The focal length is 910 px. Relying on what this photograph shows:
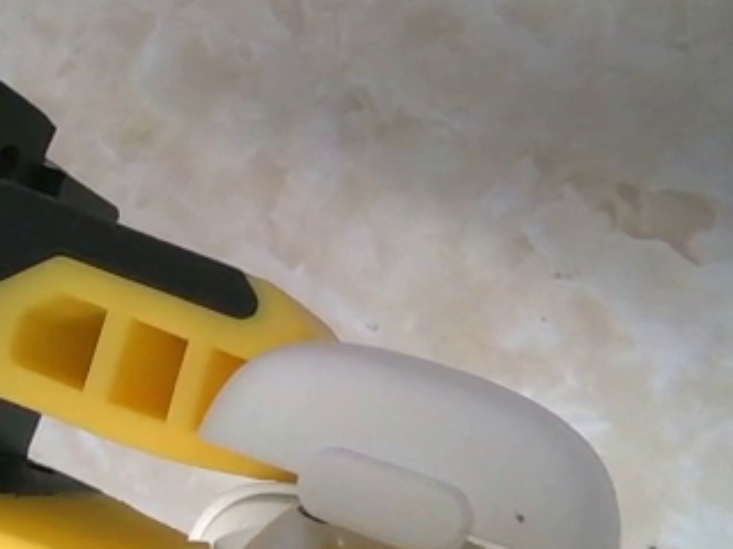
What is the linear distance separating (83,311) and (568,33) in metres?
0.348

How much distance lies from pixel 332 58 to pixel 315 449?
0.374 meters

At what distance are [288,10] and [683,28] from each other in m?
0.187

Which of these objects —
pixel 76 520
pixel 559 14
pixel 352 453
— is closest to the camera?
pixel 352 453

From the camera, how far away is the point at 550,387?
375mm

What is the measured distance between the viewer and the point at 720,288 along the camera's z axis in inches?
14.52

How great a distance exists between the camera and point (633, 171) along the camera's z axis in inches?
15.37

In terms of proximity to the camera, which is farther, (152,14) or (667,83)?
(152,14)

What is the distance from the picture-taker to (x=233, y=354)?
11.1cm

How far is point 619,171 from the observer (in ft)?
1.286

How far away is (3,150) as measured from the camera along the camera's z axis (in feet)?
0.514

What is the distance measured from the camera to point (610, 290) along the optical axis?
0.380 meters

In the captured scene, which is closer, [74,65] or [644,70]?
[644,70]

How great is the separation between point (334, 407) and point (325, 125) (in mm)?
353

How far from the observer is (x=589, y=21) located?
1.358ft

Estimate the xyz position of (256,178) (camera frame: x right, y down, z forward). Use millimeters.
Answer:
(-54, -47, 438)

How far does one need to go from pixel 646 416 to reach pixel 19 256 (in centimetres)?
29.9

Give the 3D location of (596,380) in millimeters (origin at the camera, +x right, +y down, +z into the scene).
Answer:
(90, 42, 371)

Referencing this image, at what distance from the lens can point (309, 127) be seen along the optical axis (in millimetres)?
437

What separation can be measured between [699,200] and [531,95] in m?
0.085

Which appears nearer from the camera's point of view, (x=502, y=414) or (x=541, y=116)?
(x=502, y=414)

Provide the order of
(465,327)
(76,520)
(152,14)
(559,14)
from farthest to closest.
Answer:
(152,14) > (559,14) > (465,327) > (76,520)

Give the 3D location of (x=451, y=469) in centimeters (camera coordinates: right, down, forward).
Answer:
(0.8, 1.9, 9.1)
